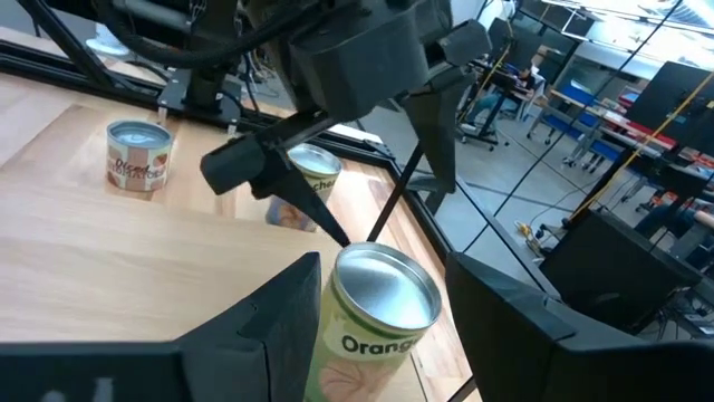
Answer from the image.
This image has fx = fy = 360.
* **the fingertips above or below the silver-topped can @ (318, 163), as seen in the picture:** below
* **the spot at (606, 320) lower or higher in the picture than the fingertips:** lower
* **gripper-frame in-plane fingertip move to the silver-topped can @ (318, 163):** left: 0.053 metres, then down: 0.047 metres
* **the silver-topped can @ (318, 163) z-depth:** 0.414 metres
